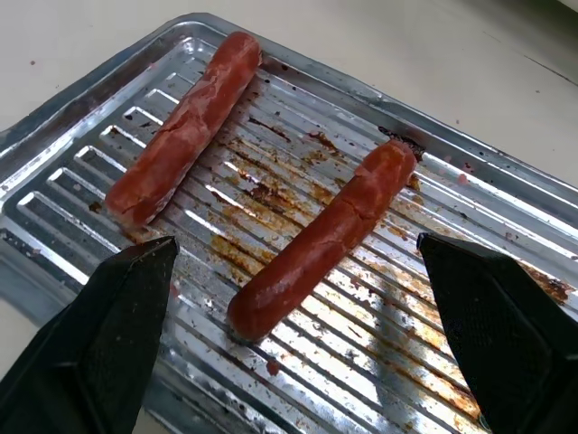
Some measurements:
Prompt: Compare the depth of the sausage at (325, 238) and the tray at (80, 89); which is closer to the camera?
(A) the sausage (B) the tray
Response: A

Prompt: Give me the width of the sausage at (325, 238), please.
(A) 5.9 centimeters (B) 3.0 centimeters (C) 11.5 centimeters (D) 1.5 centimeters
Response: D

